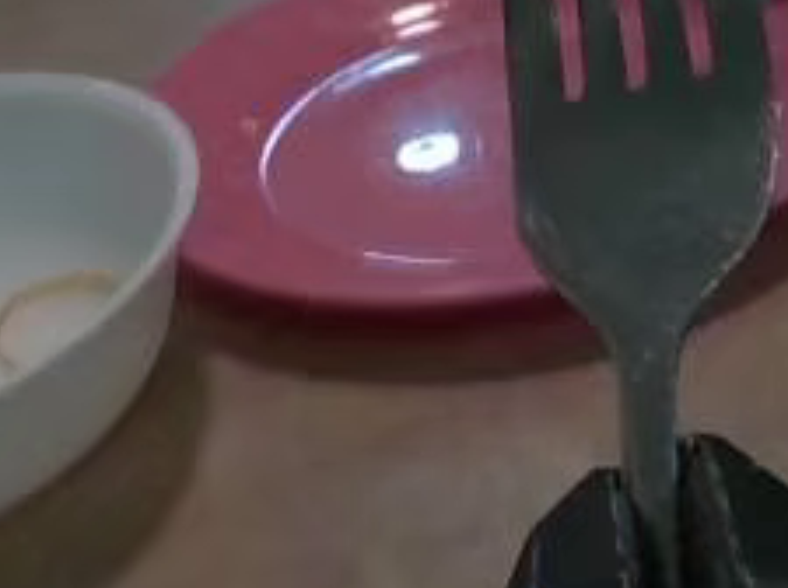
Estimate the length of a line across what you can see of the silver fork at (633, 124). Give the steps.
Actual size ≈ 2.3 cm
Endpoints: (511, 133), (773, 114)
Size in the image = sqrt((773 - 511)^2 + (133 - 114)^2) = 263 px
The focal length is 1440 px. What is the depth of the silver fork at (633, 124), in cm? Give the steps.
Depth = focal length * actual size / size in the image = 1440 * 2.3 / 263 = 12.6 cm
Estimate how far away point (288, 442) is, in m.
0.29
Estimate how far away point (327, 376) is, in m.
0.30
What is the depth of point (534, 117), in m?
0.13
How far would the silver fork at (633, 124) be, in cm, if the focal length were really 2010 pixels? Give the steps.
Depth = focal length * actual size / size in the image = 2010 * 2.3 / 263 = 17.6 cm
